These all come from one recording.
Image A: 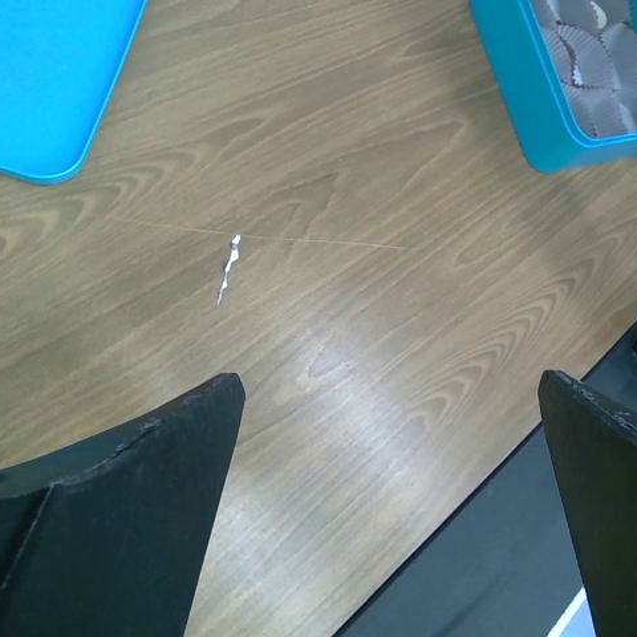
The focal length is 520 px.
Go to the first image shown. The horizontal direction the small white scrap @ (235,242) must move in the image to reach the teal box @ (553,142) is right.
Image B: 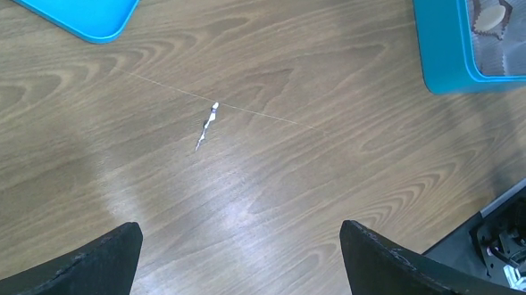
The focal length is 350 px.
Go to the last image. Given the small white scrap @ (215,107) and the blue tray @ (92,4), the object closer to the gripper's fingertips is the small white scrap.
